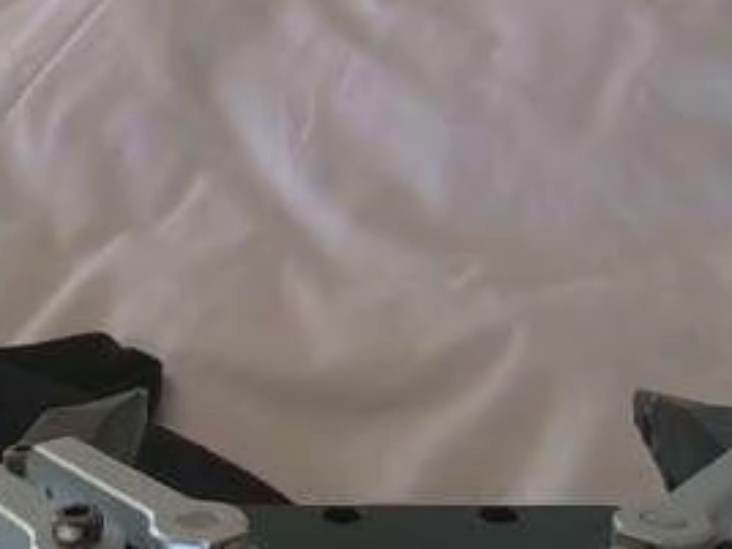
Check which of the spot at pixel <596, 195> and the spot at pixel <542, 9> is farther from the camera.
Answer:
spot at pixel <542, 9>
distance camera the spot at pixel <525, 255>
Report lengths in centimeters. A rough figure will do.
Answer:
40
The spot at pixel <241, 285> — depth in centimeters? A rough figure will do.
Answer:
42
How far away from the viewer does the spot at pixel <296, 94> sit in centimeters? A rough figure will do.
Answer:
52
Find the distance between the spot at pixel <25, 214> and the camera. Report lengths in centimeters. A rough figure will do.
Answer:
49
How far from the camera would you say the spot at pixel <465, 42> is in centimeters? A rough figure will do.
Answer:
52
